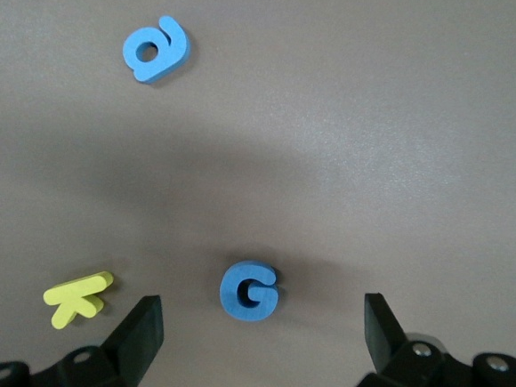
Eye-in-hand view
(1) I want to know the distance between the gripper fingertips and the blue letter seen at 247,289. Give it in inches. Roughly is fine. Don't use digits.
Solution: One inch.
